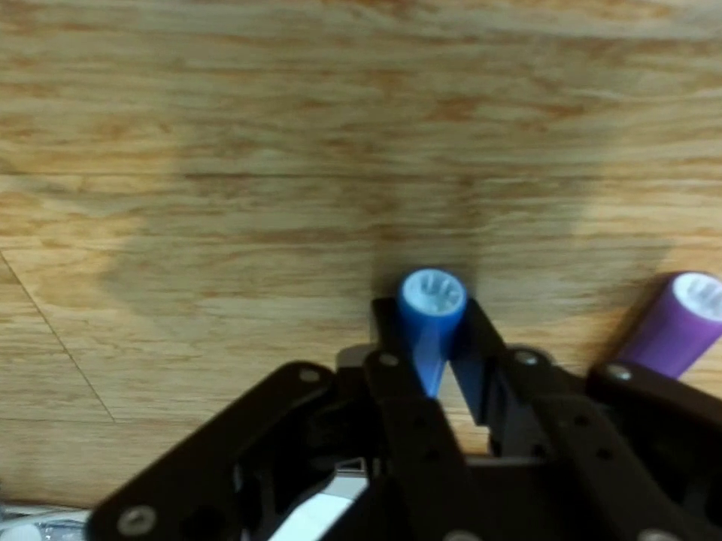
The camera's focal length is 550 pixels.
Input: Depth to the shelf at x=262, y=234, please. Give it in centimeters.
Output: 14.8 cm
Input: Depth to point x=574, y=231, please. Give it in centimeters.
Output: 14.6 cm
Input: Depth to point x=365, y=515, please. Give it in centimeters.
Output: 8.5 cm
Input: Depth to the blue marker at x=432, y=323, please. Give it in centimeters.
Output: 14.8 cm
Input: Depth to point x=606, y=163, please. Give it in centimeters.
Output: 13.1 cm
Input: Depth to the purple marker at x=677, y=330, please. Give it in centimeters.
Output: 15.4 cm
